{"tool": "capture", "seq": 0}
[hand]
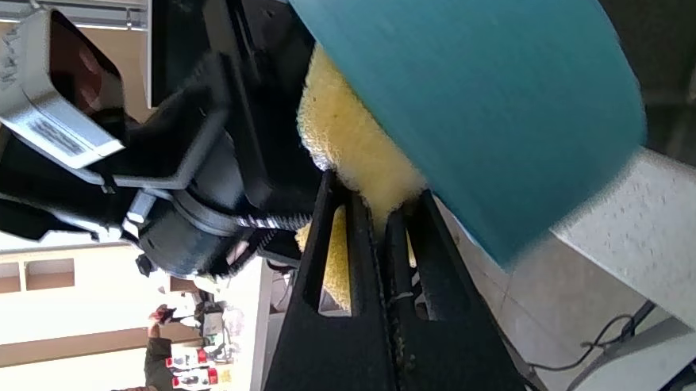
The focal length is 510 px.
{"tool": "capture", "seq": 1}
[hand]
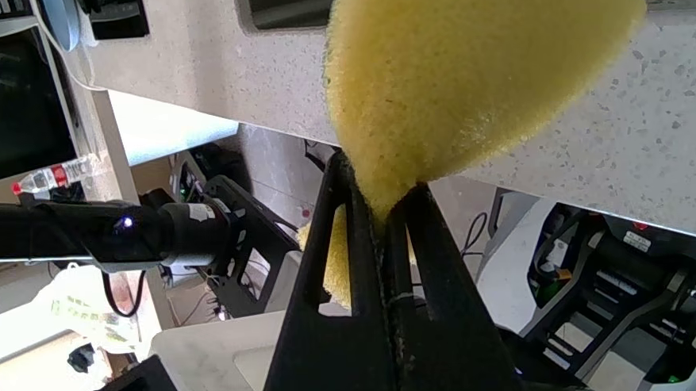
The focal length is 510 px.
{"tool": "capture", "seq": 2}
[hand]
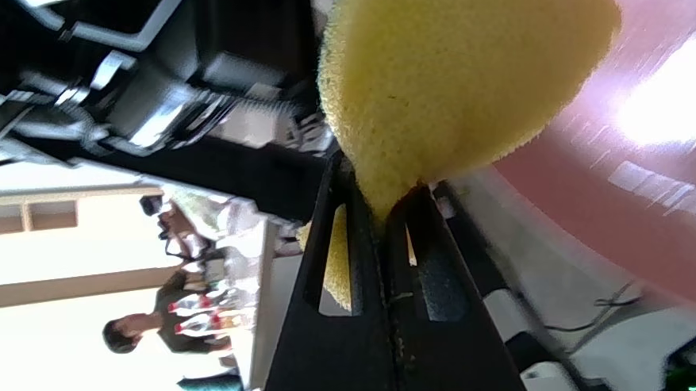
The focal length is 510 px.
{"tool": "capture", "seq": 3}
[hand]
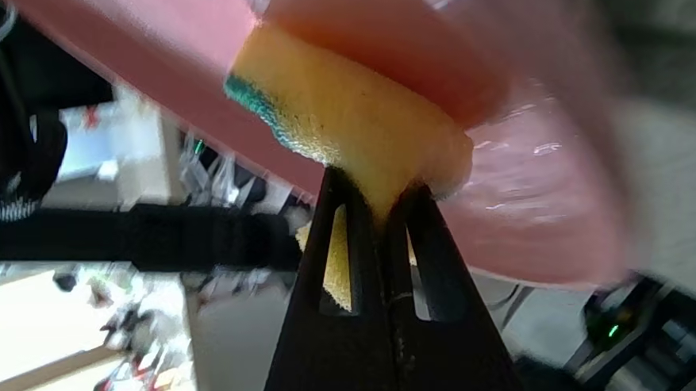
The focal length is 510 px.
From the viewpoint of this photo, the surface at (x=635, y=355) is 98 cm away.
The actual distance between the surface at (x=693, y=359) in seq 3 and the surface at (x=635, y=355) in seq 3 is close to 9 cm.
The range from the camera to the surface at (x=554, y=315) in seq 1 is 100 cm.
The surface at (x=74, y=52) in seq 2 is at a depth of 23 cm.
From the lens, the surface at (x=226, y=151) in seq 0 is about 21 cm away.
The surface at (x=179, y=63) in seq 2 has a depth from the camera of 22 cm.
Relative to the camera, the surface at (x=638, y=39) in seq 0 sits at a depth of 54 cm.
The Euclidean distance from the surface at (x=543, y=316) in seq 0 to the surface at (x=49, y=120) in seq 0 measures 174 cm.
